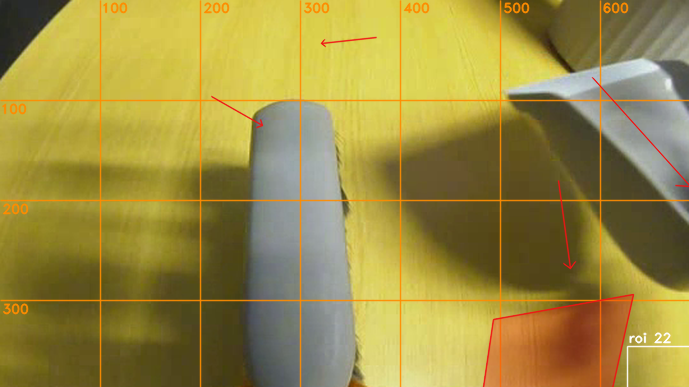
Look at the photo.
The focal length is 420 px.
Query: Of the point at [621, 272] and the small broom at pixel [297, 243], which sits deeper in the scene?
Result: The point at [621, 272].
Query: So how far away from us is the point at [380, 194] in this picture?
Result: 25.3 cm.
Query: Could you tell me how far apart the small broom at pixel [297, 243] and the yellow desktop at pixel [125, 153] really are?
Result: 16.7 cm.
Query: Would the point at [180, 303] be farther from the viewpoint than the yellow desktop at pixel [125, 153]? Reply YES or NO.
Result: NO.
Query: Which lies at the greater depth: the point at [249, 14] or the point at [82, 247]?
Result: The point at [249, 14].
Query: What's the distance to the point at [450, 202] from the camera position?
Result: 26.2 cm.
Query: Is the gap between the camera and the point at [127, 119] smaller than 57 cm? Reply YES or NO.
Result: YES.
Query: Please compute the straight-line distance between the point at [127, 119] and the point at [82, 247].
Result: 10.4 cm.
